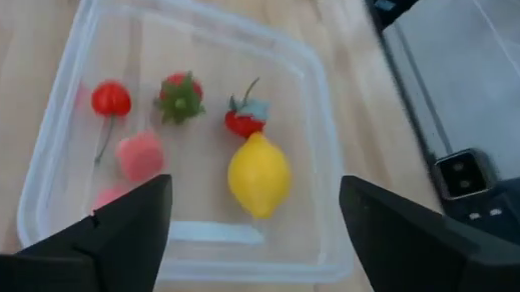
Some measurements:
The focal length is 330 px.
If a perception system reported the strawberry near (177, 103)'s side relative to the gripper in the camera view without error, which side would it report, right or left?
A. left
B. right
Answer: A.
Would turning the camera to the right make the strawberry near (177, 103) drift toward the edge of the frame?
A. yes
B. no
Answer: A.
